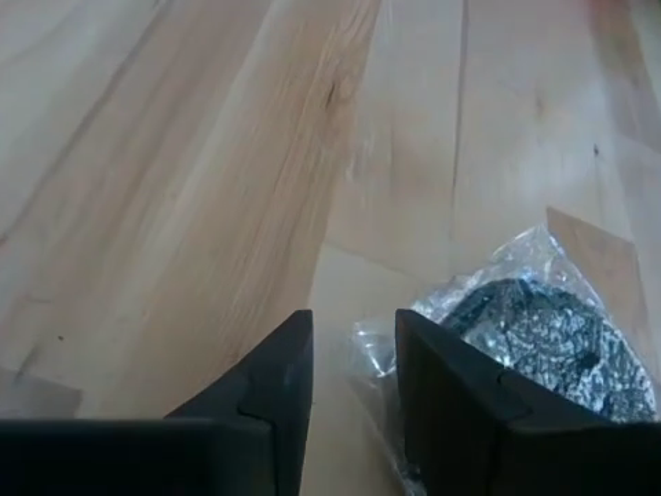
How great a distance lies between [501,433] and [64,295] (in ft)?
0.320

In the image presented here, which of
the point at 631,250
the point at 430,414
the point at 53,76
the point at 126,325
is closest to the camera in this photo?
the point at 430,414

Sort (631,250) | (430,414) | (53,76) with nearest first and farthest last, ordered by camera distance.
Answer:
(430,414) < (53,76) < (631,250)

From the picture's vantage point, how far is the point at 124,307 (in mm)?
107

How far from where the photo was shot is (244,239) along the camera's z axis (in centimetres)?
12.8

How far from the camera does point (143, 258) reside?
11.5cm

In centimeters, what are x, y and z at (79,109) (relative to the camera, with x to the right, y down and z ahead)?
(-7.3, -4.0, 12.8)

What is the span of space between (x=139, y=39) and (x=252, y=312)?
0.334 feet

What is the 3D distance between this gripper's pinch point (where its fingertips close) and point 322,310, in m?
0.019

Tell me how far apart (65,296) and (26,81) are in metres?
0.068

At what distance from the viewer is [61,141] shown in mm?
121

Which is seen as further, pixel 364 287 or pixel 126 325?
pixel 364 287

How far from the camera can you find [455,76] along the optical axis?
0.205 metres

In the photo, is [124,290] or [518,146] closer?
[124,290]

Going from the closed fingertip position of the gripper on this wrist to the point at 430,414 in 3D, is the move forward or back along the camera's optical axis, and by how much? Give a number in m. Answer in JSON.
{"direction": "back", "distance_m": 0.028}

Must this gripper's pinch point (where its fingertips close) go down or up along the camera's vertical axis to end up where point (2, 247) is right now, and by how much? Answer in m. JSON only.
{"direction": "up", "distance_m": 0.020}

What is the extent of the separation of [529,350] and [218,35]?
0.502 feet

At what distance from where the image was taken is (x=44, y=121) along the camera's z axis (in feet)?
0.400

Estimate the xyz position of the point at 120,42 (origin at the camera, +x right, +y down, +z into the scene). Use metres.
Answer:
(-0.069, -0.068, 0.145)

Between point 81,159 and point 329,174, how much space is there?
7.5 cm

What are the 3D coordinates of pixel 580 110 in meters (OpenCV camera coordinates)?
(0.128, -0.070, 0.231)

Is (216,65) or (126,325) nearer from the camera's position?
(126,325)

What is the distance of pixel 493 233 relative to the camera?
16.6 cm

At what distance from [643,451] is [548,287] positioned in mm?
130

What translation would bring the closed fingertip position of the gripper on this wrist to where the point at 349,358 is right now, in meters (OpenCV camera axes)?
(-0.002, 0.010, 0.013)

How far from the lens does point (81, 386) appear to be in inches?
3.77

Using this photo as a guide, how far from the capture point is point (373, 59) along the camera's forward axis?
0.620ft
